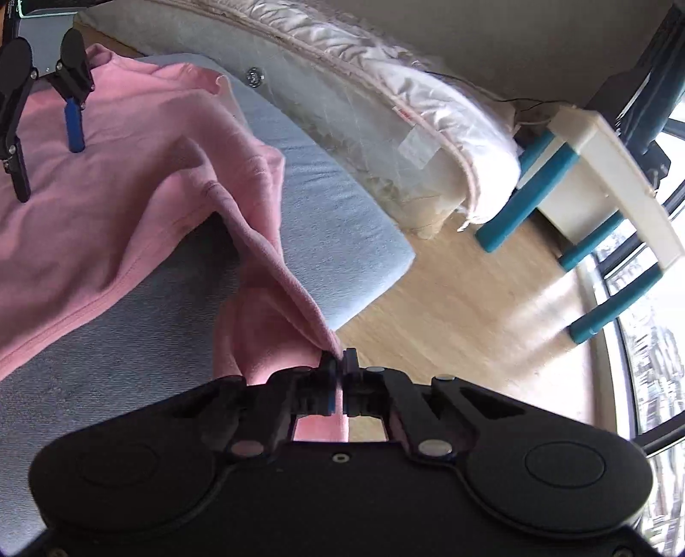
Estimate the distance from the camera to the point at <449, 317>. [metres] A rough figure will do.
0.47 meters, roughly.
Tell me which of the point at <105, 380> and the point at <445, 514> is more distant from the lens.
It's the point at <105, 380>.
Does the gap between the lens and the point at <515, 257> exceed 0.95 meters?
No.
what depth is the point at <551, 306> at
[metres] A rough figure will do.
It's roughly 0.69 meters from the lens.
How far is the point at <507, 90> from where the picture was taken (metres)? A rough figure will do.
Estimated at 1.56 meters.
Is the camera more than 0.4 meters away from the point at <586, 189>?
Yes.
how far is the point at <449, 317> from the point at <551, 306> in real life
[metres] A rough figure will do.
Somewhere around 0.45 meters.
